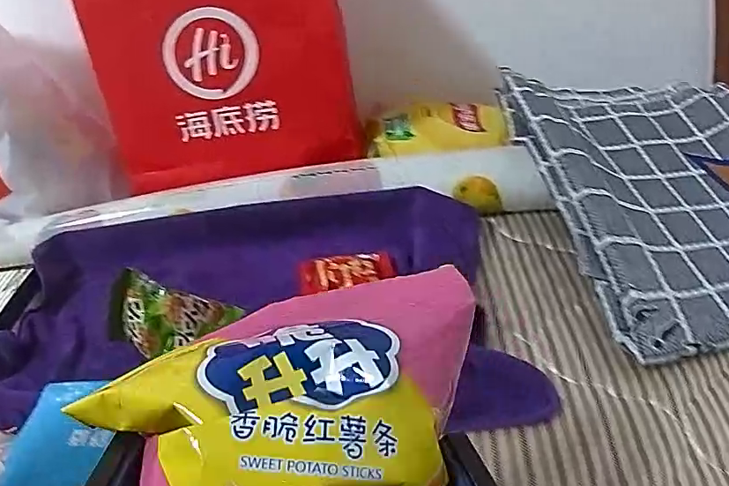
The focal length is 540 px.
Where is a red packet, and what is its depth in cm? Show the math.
Location: (331, 272)
Endpoints: (300, 278), (392, 261)
Size in the image = √((392 - 300)² + (278 - 261)²) = 94 px
Real size ≈ 6.5 cm
Distance = focal length × real size / size in the image = 540 × 6.5 / 94 = 37.3 cm
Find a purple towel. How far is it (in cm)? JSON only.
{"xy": [238, 257], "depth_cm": 43.4}
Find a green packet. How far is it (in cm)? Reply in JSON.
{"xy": [159, 320], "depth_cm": 32.9}
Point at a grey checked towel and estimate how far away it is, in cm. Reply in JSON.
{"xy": [703, 241], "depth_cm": 30.0}
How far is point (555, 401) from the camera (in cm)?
26.2
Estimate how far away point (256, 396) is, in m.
0.094
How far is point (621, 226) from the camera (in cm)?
30.0
